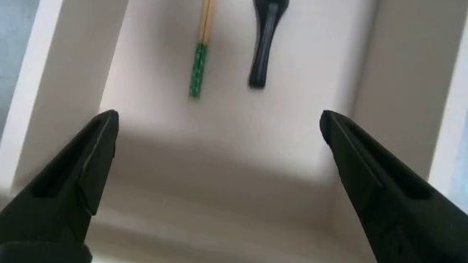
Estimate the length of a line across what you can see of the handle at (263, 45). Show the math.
Physical span ~ 11.2 cm
Edge pixels: (255, 88), (271, 3)
Span in pixels = sqrt((271 - 255)**2 + (88 - 3)**2) = 86 px
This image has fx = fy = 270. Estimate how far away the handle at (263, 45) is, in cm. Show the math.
Distance = focal length * physical span / span in pixels = 270 * 11.2 / 86 = 35.2 cm
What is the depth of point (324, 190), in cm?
35.7
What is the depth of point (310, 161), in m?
0.358
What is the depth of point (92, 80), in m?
0.313
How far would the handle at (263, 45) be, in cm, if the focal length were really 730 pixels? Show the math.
Distance = focal length * physical span / span in pixels = 730 * 11.2 / 86 = 95.1 cm
